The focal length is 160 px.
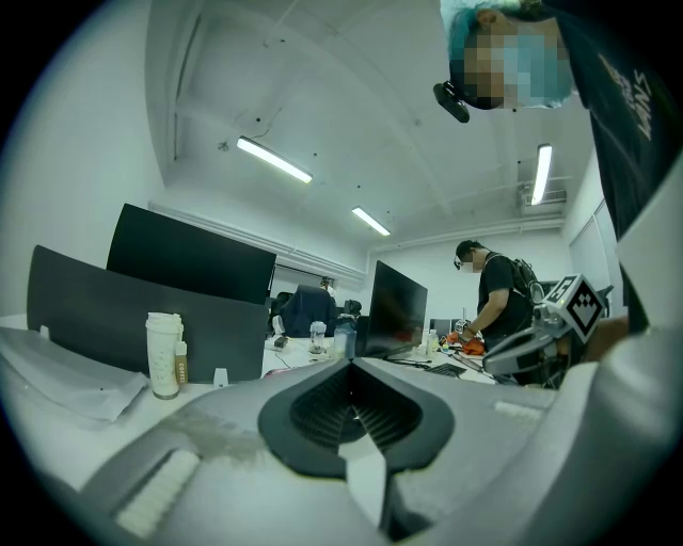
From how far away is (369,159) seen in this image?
2.333 metres

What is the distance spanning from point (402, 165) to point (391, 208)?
113.4 centimetres

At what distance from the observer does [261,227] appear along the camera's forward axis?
9.527 feet

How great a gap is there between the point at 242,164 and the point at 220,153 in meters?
0.487

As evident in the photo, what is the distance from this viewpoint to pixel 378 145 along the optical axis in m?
2.066

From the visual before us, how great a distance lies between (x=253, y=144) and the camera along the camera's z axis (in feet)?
5.112

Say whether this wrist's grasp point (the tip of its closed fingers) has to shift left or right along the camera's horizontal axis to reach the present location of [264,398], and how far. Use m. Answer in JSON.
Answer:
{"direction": "left", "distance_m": 0.042}

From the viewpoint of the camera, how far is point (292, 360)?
670 mm

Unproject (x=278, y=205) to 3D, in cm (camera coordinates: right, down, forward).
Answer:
(-148.5, -154.7, 315.3)

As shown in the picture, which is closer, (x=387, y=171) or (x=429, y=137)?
(x=429, y=137)

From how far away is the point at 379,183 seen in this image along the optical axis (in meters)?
2.819

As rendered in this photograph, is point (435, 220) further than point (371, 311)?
Yes

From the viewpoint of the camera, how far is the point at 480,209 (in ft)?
9.121

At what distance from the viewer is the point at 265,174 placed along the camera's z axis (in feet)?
8.628

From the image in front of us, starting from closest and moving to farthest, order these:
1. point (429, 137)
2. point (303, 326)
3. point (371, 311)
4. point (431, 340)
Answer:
point (371, 311) → point (431, 340) → point (303, 326) → point (429, 137)

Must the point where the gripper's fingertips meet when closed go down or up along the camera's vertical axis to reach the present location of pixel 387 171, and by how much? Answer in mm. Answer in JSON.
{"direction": "up", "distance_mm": 1939}

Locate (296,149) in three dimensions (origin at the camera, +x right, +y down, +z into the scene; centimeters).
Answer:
(-84.2, -212.0, 220.4)

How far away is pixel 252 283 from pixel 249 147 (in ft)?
7.257

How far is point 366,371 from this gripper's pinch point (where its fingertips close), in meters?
0.023

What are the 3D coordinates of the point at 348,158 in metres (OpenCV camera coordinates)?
(0.030, -2.001, 2.351)

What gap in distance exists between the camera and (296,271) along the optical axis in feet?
12.634

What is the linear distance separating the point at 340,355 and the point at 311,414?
0.515 m

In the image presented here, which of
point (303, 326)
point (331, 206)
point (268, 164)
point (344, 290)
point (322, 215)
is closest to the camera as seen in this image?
point (303, 326)

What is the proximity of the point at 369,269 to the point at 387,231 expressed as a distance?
155.7 centimetres

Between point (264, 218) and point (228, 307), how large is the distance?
3165mm

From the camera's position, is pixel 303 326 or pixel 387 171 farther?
pixel 387 171

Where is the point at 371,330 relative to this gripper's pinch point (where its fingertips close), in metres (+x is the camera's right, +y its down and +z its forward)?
(0.081, 0.136, 0.435)
